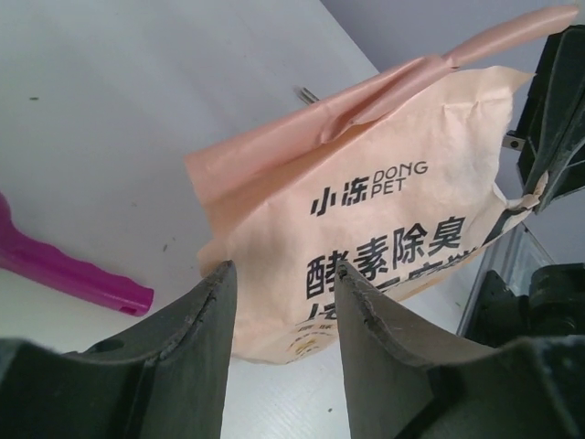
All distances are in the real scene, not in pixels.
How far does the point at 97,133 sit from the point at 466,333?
1.741ft

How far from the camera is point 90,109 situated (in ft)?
1.233

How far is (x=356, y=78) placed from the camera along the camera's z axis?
2.210 feet

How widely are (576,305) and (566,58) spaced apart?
0.333 m

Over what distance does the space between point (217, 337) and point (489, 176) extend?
17.0cm

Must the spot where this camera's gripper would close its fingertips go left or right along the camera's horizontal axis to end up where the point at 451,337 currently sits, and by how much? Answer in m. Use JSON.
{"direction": "right", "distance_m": 0.034}

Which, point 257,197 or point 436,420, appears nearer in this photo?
point 436,420

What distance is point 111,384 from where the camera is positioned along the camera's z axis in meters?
0.046

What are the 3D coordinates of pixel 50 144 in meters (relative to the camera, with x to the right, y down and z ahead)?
(-0.213, -0.067, 0.342)

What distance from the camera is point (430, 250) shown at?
0.692ft

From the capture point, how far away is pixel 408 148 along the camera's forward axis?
17.7 centimetres

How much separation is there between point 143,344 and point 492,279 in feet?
2.186

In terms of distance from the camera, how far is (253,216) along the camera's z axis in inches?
5.94

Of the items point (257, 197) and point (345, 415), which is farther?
point (345, 415)

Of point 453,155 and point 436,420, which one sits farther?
point 453,155

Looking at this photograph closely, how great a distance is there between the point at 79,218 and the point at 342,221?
257 mm

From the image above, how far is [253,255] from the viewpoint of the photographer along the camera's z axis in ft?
0.522

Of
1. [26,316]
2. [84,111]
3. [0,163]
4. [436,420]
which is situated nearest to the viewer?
[436,420]

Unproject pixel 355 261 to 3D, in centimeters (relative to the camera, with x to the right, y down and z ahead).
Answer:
(3.0, 2.0, 18.8)

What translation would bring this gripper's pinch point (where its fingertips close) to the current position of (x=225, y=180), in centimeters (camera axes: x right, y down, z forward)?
(-2.3, -3.3, 0.1)

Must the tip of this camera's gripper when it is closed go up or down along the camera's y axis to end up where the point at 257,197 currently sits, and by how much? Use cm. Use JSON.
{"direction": "up", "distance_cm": 2.7}

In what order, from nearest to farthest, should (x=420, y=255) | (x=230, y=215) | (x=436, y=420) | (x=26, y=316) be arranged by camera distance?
(x=436, y=420), (x=230, y=215), (x=420, y=255), (x=26, y=316)

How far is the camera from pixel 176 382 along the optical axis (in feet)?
0.216

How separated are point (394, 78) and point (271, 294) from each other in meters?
0.103

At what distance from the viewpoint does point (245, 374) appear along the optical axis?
357 mm

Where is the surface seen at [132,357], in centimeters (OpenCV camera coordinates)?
(-2.5, 2.2, 6.2)

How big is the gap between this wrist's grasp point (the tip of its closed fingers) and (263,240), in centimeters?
1.6
